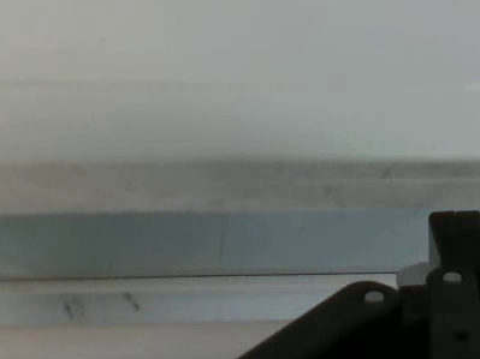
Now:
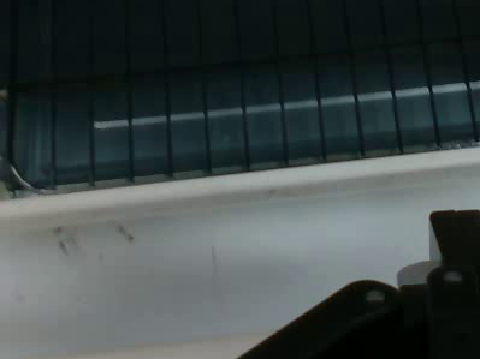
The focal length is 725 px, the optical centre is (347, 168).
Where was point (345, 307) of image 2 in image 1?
on the gripper
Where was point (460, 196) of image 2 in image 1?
hidden
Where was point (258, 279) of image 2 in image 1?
out of view
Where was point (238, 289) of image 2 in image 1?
out of view
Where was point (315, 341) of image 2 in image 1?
on the gripper
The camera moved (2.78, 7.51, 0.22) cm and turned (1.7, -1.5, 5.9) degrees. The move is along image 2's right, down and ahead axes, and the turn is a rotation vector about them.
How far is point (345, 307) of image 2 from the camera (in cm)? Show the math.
In image 1: it moves with the camera, so can't triangulate
Estimated depth: about 13.9 cm
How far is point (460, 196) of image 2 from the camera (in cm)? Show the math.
In image 1: hidden, so can't triangulate
Estimated depth: about 47.0 cm
